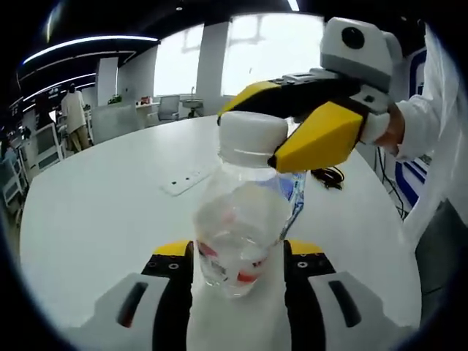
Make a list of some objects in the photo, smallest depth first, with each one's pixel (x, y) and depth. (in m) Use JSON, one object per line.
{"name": "white power strip", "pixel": [175, 186], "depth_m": 0.304}
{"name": "blue plastic packet", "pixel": [292, 187], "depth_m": 0.332}
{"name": "coiled black cable", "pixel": [331, 177], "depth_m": 0.421}
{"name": "gray office chair", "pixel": [168, 109], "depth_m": 2.535}

